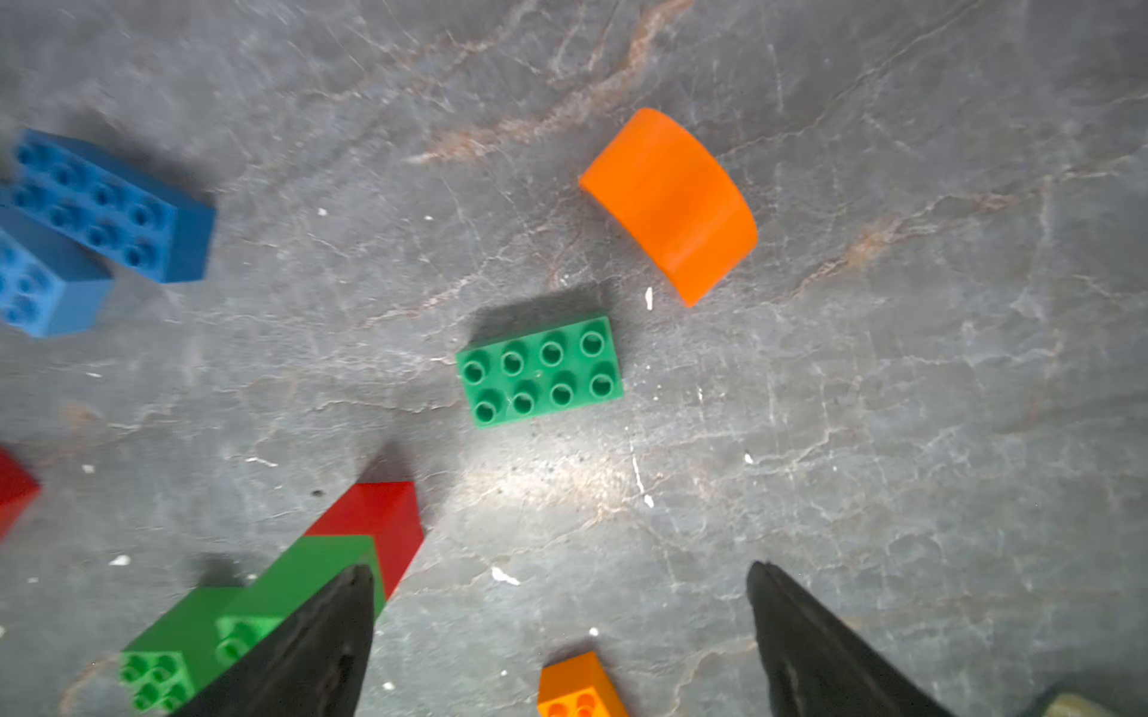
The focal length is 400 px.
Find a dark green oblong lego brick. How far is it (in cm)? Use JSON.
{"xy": [536, 374], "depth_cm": 16.2}
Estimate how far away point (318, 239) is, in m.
0.175
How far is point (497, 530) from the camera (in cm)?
20.3
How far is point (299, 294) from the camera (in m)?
0.182
